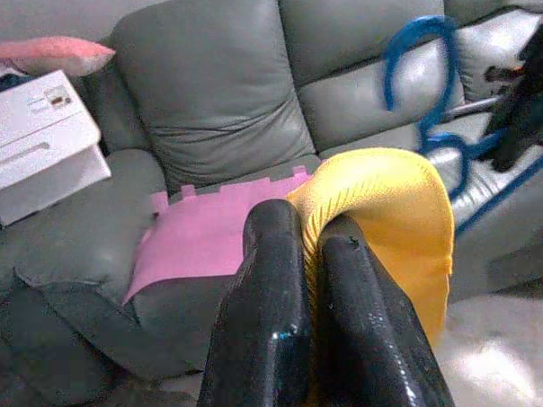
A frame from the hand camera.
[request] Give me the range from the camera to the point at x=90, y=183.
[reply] 99.3 cm
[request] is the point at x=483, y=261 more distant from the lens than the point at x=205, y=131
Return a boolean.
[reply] false
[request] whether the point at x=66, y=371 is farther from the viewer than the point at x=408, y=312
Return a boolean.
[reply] true
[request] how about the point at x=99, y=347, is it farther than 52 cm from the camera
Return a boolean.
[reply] true
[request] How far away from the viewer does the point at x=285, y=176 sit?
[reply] 107.8 cm
